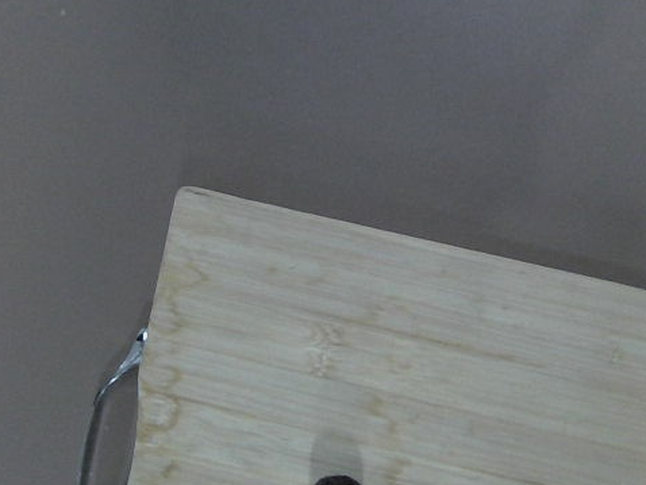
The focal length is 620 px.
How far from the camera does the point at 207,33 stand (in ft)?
0.883

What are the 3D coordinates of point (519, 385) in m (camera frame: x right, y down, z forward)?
(0.079, 0.057, 0.246)

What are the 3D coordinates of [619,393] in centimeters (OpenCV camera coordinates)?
(11.8, 6.0, 24.3)

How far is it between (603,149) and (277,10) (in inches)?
5.86

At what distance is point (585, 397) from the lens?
0.244 meters

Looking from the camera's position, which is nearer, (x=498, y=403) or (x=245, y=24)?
(x=498, y=403)

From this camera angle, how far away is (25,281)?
0.916 ft

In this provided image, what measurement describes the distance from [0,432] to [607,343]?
262 millimetres

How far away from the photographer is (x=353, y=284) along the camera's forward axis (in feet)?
0.824

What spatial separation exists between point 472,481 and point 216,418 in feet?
0.351

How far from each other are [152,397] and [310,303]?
7.6 cm

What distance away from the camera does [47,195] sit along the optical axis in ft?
0.909

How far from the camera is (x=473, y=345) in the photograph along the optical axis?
0.248m

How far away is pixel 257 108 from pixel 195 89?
1.10 inches

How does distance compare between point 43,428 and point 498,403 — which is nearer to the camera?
point 498,403

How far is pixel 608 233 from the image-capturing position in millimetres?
257

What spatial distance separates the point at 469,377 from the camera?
24.8cm

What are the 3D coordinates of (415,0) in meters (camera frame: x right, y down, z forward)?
(0.039, -0.101, 0.261)

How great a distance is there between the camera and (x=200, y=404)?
0.258 metres

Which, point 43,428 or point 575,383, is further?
point 43,428

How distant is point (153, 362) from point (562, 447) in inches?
6.66
